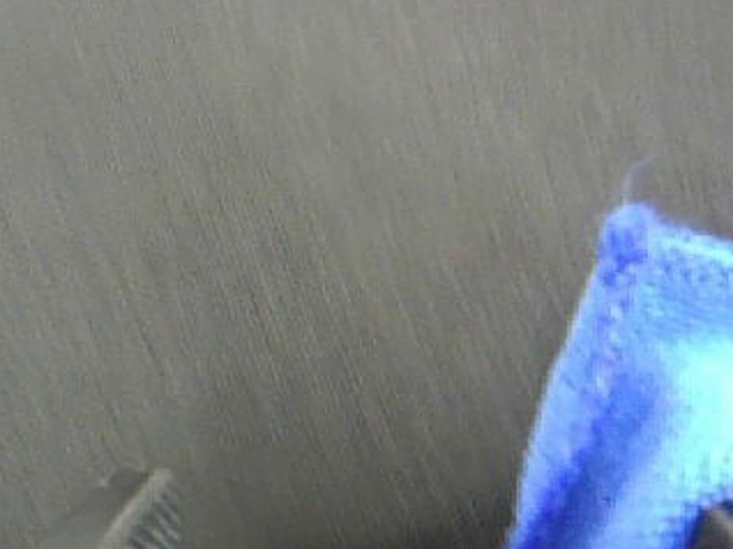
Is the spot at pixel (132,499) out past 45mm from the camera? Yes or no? yes
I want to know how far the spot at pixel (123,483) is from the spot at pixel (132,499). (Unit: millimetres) approx. 7mm
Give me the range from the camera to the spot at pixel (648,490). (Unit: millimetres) approx. 111mm
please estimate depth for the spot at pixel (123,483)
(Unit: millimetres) approx. 114mm
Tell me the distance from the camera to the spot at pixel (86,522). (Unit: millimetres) approx. 104mm
